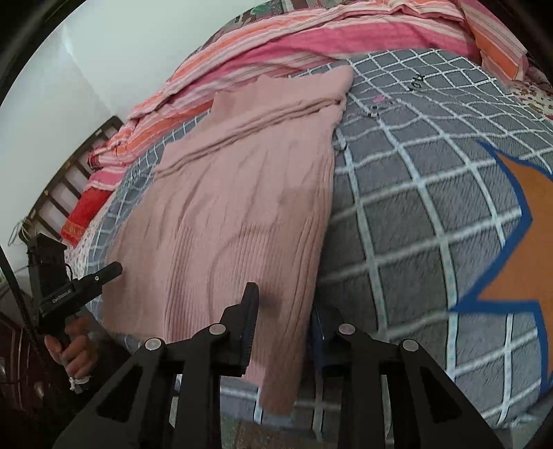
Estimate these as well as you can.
From this vantage point, how far off is the spot at column 212, row 254? I need it in cm.
15.5
the depth at the spot at column 437, row 129? I need it in cm.
12.2
Between the spot at column 195, row 380 and the spot at column 178, row 101, how much farther out is the latter? I need it in cm.
44.3
Depth of the spot at column 324, row 220 from the viewer? I need it in cm.
12.0
Depth-wise, which is further back, the spot at column 364, row 316 or the spot at column 209, row 178?
spot at column 209, row 178
